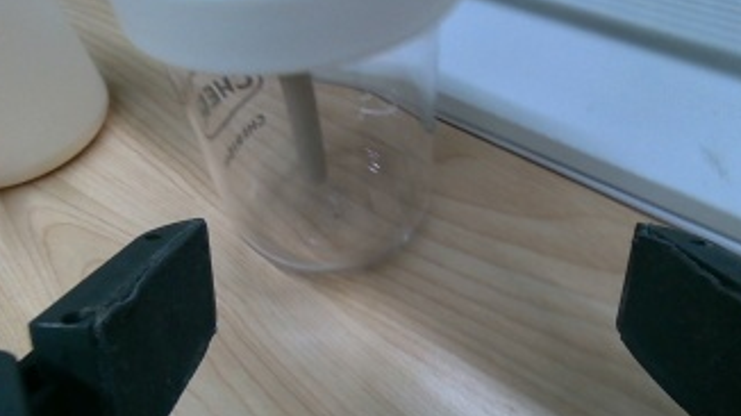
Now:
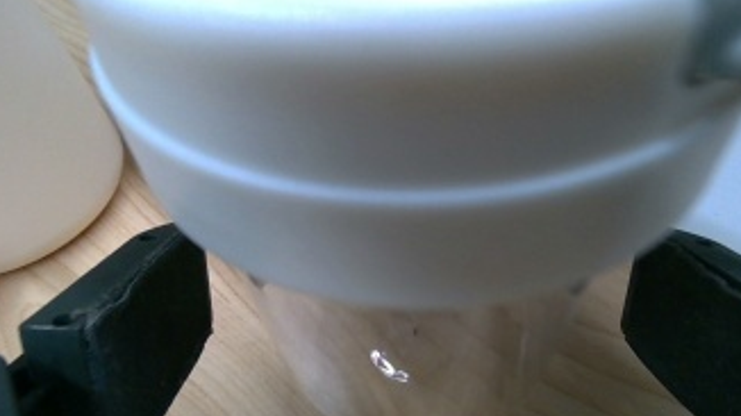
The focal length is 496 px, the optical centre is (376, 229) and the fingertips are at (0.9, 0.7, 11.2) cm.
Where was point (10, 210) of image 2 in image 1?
[19, 130]
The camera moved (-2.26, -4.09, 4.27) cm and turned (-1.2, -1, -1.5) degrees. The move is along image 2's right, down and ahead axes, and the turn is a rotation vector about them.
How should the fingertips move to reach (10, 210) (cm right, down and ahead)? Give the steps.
Match in image 1: (19, 130)
Lens distortion: small
Without the rotation = (19, 130) rotated by (1.2, 1, 1.5) degrees = (33, 111)
Parallax in y = 111 − 210 = -99 px
Pixels from centre = 111 − 229 = -118 px
Depth = (focal length × move down − pixels from centre × move ahead) ÷ parallax = (496 × (-4.09) − (-118) × 4.27) ÷ (-99) = (-2028.64 − (-503.86)) ÷ (-99) = -1524.78 ÷ (-99) = 15.4 cm
Right of the camera ≈ -11.5 cm
Down from the camera ≈ -0.6 cm
From the fingertips = (right, down, depth) − fingertips = (-11.5, -0.6, 15.4) − (0.9, 0.7, 11.2) = (-12.4, -1.3, 4.2) cm
Would the fingertips close on that exact spot? no
